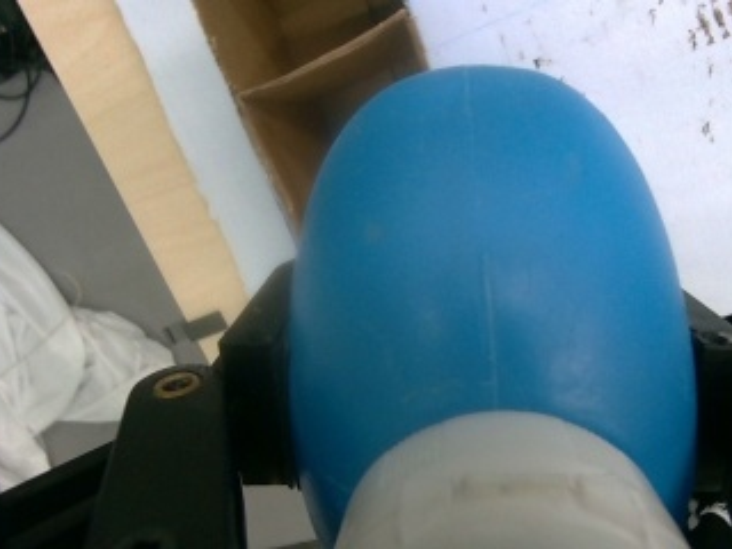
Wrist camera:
Hey, which is nearer the camera, pixel [595, 46] or pixel [497, 163]? Pixel [497, 163].
Hey, which is nearer the camera, pixel [303, 179] or pixel [387, 277]? Pixel [387, 277].
Hey, which is nearer the camera, pixel [632, 21] or pixel [40, 266]? Pixel [632, 21].
Please verify whether the lens is less than 200 centimeters from pixel [92, 410]. Yes or no? Yes.
What distance is there between pixel [40, 266] and pixel [497, 163] in centimeters? Approximately 144.2 centimeters.
What's the distance between pixel [632, 21] and pixel [303, 179] in centimeters? Approximately 27.9 centimeters.
